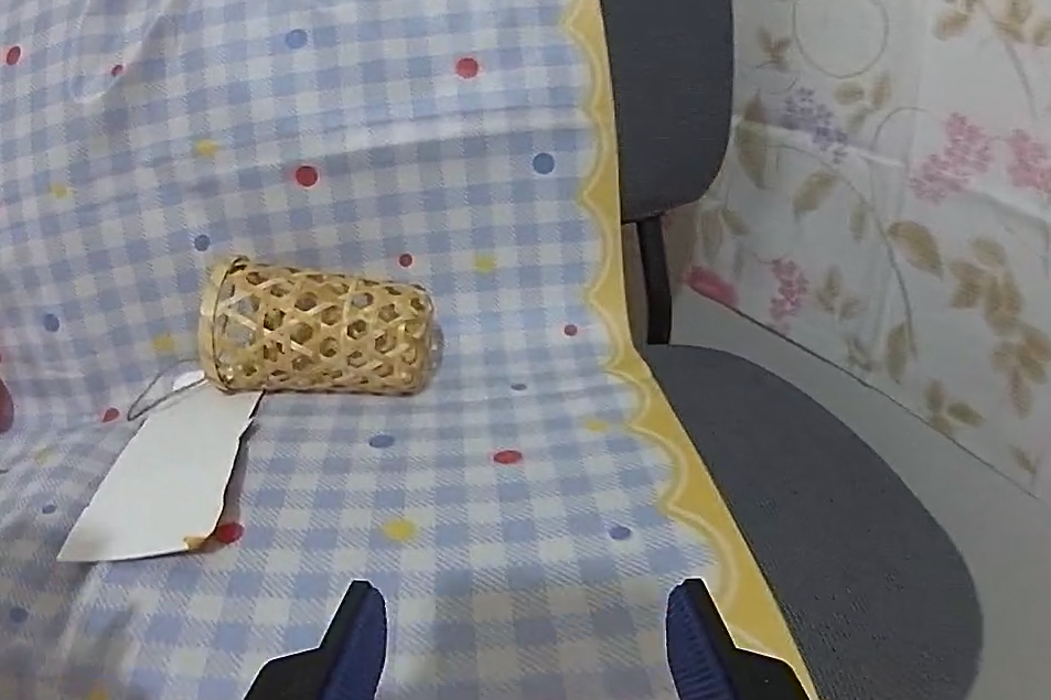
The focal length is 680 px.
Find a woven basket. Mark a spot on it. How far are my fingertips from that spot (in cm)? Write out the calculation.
Where the fingertips would meet: at (527, 617), depth ~ 12.9 cm
Woven basket: at (272, 327), depth ~ 37.9 cm
Ahead = object depth - fingertip depth = 37.9 - 12.9 = 25.0 cm
Right of the fingertips ~ -14.7 cm
Down from the fingertips ~ -9.7 cm
Total distance = sqrt(ahead**2 + right**2 + down**2) = sqrt(25.0**2 + (-14.7)**2 + (-9.7)**2) = 30.6 cm
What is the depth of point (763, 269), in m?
0.587
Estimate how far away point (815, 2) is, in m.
0.424
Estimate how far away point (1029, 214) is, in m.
0.335
